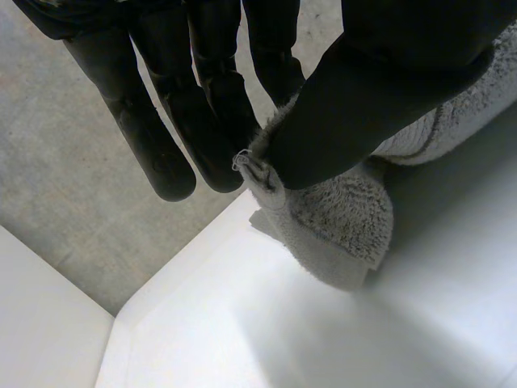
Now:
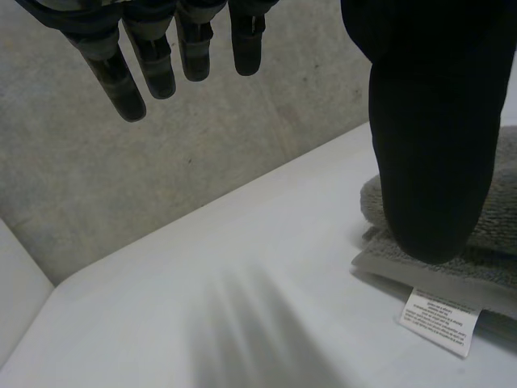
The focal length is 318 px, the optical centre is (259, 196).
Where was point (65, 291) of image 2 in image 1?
[126, 317]
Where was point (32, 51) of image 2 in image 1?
[27, 79]
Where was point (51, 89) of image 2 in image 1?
[56, 113]
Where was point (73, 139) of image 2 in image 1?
[91, 159]
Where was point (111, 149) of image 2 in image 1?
[132, 160]
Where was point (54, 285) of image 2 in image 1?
[113, 316]
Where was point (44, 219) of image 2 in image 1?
[85, 250]
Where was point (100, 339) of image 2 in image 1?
[184, 349]
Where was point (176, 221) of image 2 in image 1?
[218, 217]
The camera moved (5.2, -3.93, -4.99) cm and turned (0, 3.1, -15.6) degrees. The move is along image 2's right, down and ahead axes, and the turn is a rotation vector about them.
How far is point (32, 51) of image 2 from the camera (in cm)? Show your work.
Match in image 1: (27, 79)
Lens distortion: small
With the camera's turn undone = (27, 79) rotated by (0, -3.1, 15.6) degrees = (42, 12)
Parallax in y = 12 − 51 = -39 px
Pixels from centre = 12 − 196 = -184 px
Depth = (focal length × move down − pixels from centre × move ahead) ÷ parallax = (318 × (-3.93) − (-184) × (-4.99)) ÷ (-39) = (-1249.74 − 918.16) ÷ (-39) = -2167.9 ÷ (-39) = 55.6 cm
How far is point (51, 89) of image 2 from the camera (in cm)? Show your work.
Match in image 1: (56, 113)
Lens distortion: small
With the camera's turn undone = (56, 113) rotated by (0, -3.1, 15.6) degrees = (62, 54)
Parallax in y = 54 − 89 = -35 px
Pixels from centre = 54 − 196 = -142 px
Depth = (focal length × move down − pixels from centre × move ahead) ÷ parallax = (318 × (-3.93) − (-142) × (-4.99)) ÷ (-35) = (-1249.74 − 708.58) ÷ (-35) = -1958.32 ÷ (-35) = 56.0 cm
